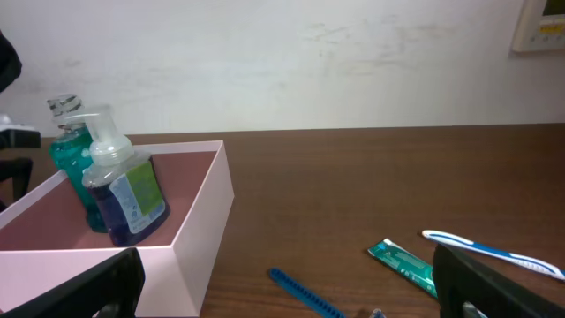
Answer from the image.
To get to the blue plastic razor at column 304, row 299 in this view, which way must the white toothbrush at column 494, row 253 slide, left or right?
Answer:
Left.
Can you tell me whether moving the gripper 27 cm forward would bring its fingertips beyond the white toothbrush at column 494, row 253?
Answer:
Yep.
